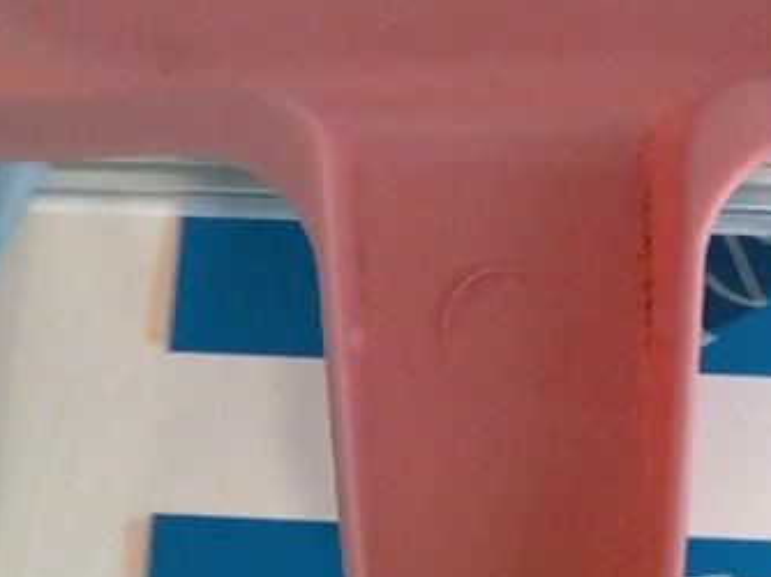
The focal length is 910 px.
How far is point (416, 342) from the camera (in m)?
0.067
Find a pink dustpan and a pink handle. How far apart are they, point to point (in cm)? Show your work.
Pink dustpan: pixel (504, 42), depth ≈ 9.1 cm
Pink handle: pixel (511, 261), depth ≈ 6.6 cm
Gap across the image ≈ 2.5 cm
Depth gap = 9.1 − 6.6 = 2.5 cm
Total distance = √(gap across the image² + depth gap²) = √(2.5² + 2.5²) = 3.5 cm
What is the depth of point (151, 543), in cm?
61.0
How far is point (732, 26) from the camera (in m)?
0.093
